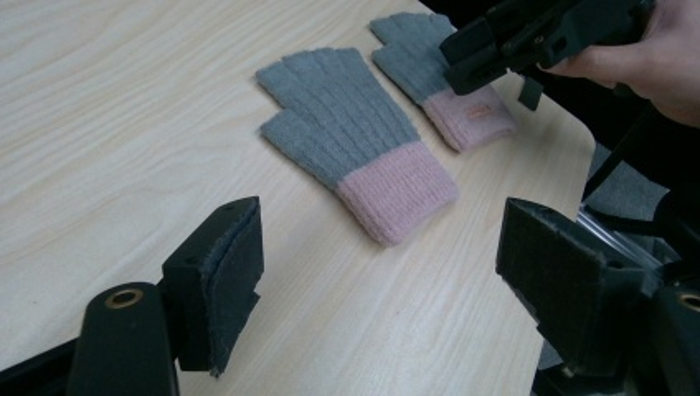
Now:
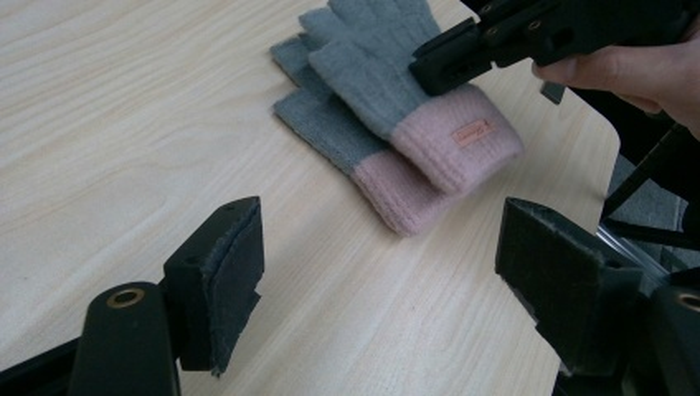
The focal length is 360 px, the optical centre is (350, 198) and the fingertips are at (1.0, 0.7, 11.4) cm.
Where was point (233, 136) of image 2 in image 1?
[223, 158]
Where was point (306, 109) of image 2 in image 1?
[291, 130]
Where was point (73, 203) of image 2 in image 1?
[76, 230]
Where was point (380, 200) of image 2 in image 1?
[363, 213]
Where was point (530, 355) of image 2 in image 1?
[510, 353]
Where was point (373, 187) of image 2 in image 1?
[356, 201]
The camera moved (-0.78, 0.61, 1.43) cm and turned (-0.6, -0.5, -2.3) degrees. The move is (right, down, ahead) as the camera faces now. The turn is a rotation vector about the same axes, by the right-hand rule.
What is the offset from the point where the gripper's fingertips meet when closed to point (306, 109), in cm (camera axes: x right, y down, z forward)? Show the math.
Match in image 1: (291, 130)
Lens distortion: small
Without the rotation = (291, 130) rotated by (0.6, 0.5, 2.3) degrees = (297, 124)
Disparity in y = 124 − 109 = 15 px
Pixels from centre = 124 − 198 = -74 px
Depth = (focal length × move down − pixels from centre × move ahead) / disparity = (360 × 0.61 − (-74) × 1.43) / 15 = (219.6 − (-105.82)) / 15 = 325.42 / 15 = 21.7 cm
Right of the camera = (x − centre x) × depth / focal length = (306 − 350) × 21.7 / 360 = -2.7 cm
Down from the camera = (y − centre y) × depth / focal length = (109 − 198) × 21.7 / 360 = -5.4 cm
From the fingertips = (right, down, depth) − fingertips = (-2.7, -5.4, 21.7) − (1.0, 0.7, 11.4) = (-3.7, -6.1, 10.3) cm
Between the fingers? no
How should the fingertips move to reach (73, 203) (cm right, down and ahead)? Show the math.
Match in image 1: (76, 230)
Lens distortion: small
Without the rotation = (76, 230) rotated by (0.6, 0.5, 2.3) degrees = (80, 215)
Disparity in y = 215 − 203 = 12 px
Pixels from centre = 215 − 198 = 17 px
Depth = (focal length × move down − pixels from centre × move ahead) / disparity = (360 × 0.61 − 17 × 1.43) / 12 = (219.6 − 24.31) / 12 = 195.29 / 12 = 16.3 cm
Right of the camera ≈ -12.7 cm
Down from the camera ≈ 0.2 cm
From the fingertips = (right, down, depth) − fingertips = (-12.7, 0.2, 16.3) − (1.0, 0.7, 11.4) = (-13.7, -0.5, 4.9) cm
Between the fingers? no
